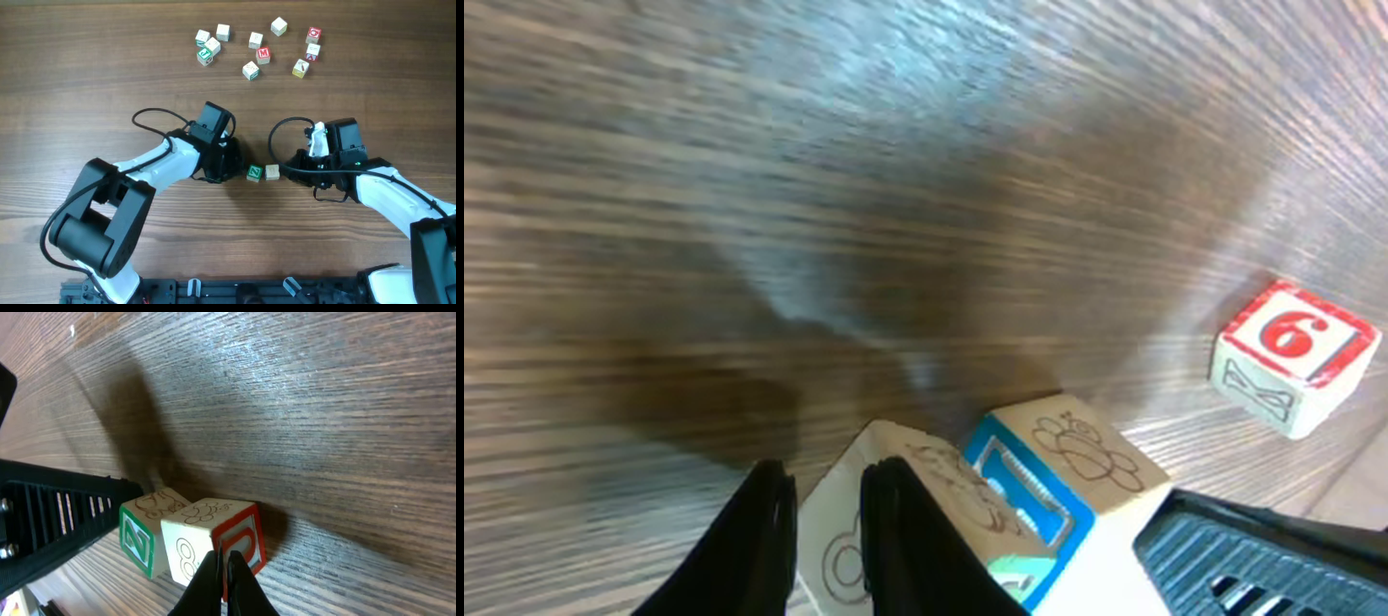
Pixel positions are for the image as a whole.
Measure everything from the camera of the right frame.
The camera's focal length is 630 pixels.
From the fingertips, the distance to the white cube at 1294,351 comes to 6.1in.
